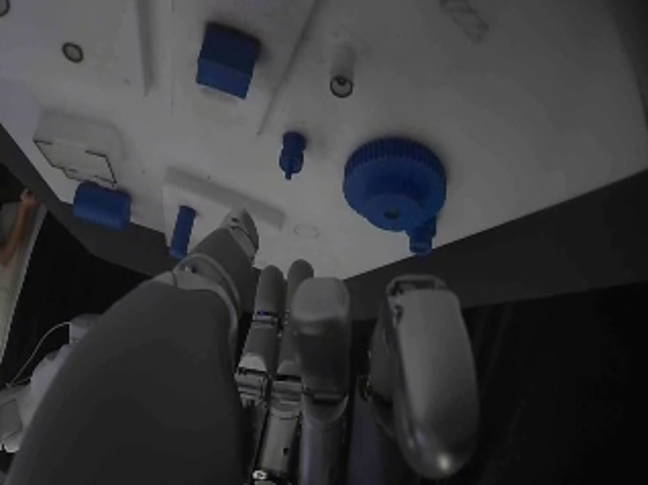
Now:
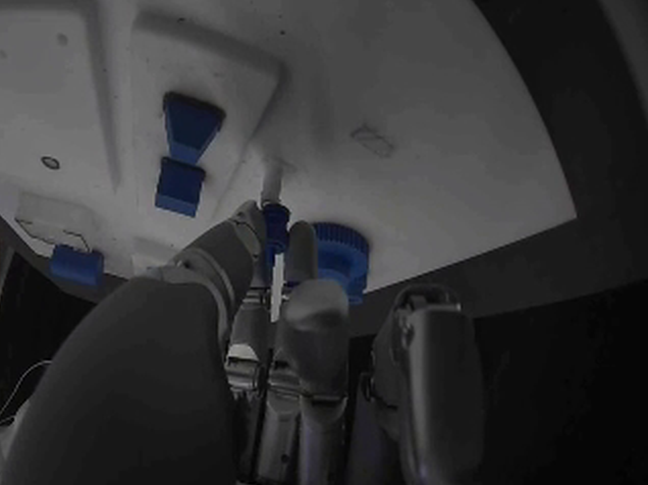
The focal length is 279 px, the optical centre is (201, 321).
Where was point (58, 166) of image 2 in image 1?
[81, 56]
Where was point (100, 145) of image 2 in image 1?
[132, 15]
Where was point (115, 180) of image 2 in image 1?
[147, 73]
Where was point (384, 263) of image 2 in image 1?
[459, 203]
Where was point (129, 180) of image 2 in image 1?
[164, 76]
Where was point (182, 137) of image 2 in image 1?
out of view
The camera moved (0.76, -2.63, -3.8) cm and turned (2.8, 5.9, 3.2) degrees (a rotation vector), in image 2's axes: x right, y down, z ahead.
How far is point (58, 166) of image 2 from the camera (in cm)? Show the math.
In image 1: (81, 56)
Lens distortion: too large to triangulate
Depth ≈ 15.1 cm
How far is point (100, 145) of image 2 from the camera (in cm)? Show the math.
In image 1: (132, 15)
Lens distortion: too large to triangulate
Depth ≈ 13.0 cm
